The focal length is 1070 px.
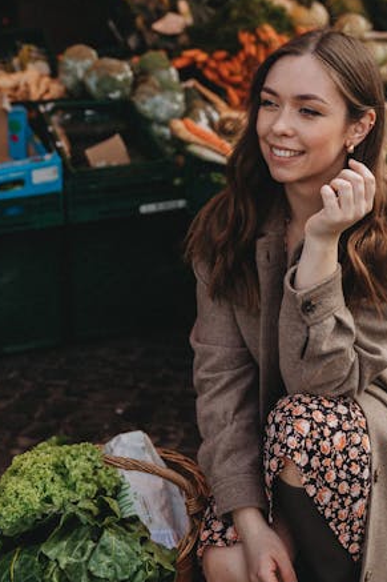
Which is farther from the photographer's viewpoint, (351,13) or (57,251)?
(351,13)

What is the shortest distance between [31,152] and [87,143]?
0.28m

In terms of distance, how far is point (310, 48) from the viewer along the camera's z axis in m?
2.59

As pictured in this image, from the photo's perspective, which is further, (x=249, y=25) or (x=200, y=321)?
(x=249, y=25)

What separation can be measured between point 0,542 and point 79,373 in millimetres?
2101

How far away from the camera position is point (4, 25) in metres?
8.02

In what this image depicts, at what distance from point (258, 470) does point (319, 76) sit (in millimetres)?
1001

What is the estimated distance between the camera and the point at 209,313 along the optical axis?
2863 mm

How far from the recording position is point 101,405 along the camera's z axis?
4.53 meters

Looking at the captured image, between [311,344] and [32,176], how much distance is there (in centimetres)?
245

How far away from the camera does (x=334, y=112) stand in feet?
8.46

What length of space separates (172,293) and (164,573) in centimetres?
260

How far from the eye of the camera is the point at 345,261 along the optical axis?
8.76 ft

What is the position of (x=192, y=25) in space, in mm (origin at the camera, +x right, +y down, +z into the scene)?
(-8, -1529, 6169)

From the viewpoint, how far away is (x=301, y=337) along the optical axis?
2554 millimetres

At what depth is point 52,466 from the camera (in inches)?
115

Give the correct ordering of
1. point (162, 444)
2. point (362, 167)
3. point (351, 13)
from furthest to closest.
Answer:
1. point (351, 13)
2. point (162, 444)
3. point (362, 167)

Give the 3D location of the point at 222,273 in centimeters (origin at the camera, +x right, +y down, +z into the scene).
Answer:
(8, -5, 280)

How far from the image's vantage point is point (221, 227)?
9.30 feet

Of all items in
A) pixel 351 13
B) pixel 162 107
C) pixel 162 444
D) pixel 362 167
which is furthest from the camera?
pixel 351 13

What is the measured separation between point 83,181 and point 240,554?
2476mm

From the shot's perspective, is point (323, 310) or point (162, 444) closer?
point (323, 310)

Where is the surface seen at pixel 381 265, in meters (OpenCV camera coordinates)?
(0.46, -0.06, 2.64)
